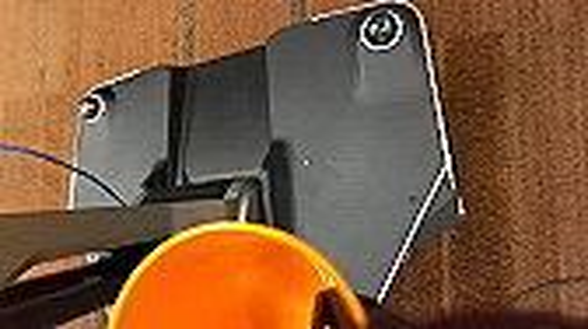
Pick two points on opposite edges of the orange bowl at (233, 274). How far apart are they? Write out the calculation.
Real size ≈ 8.5 cm
Opposite edges: (131, 274), (341, 274)
Size in pixels = 341 - 131 = 210 px
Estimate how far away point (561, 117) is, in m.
0.59
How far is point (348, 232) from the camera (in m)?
0.41
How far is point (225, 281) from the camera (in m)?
0.16
